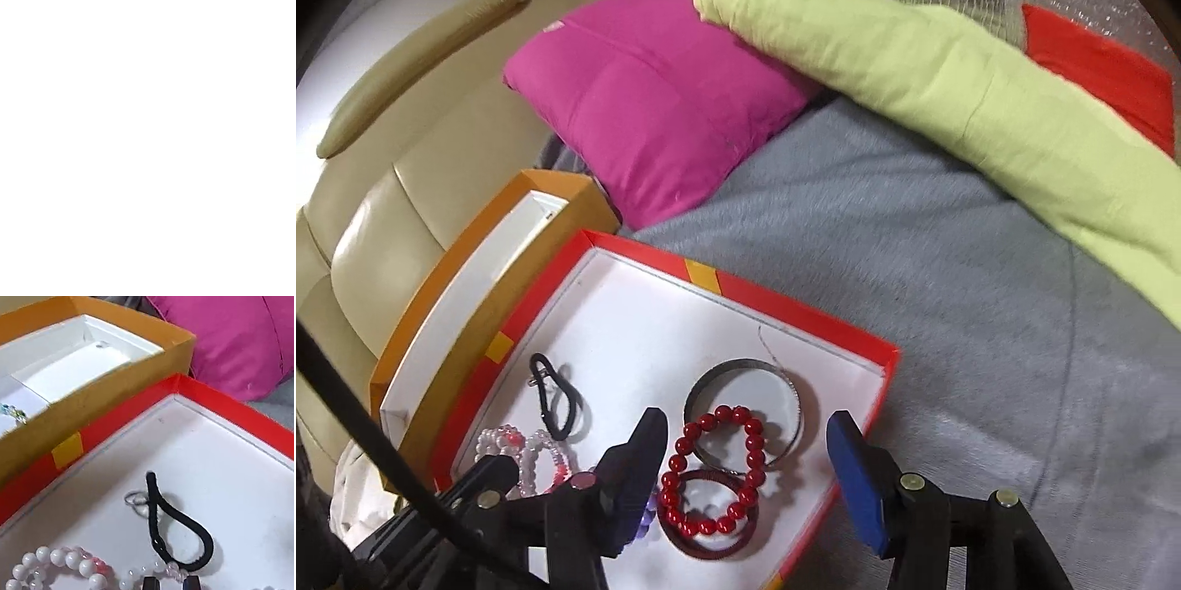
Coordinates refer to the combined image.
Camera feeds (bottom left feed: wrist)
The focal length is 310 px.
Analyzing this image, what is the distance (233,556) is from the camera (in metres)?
0.17

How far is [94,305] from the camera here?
34.5cm

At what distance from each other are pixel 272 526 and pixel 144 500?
91 millimetres

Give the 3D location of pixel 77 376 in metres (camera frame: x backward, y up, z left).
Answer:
(-0.295, 0.068, 0.069)

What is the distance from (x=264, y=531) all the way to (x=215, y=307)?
239 millimetres

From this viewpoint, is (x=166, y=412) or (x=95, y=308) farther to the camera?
(x=95, y=308)

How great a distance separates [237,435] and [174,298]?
0.561 feet

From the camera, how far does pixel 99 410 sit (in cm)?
22.2

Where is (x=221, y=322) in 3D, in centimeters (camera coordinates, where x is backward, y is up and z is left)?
(-30.2, 13.3, -7.6)

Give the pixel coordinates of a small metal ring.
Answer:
(136, 502)

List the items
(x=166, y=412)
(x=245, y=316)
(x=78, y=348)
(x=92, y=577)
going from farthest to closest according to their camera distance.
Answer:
(x=78, y=348) → (x=245, y=316) → (x=166, y=412) → (x=92, y=577)

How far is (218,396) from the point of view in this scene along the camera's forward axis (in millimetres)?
256

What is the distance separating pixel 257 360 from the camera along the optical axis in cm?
31.2

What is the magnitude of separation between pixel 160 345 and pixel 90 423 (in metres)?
0.13

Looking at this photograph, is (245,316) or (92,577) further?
(245,316)

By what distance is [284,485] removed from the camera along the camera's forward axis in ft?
0.72

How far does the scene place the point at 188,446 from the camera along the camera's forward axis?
242mm

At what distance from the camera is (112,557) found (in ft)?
0.56
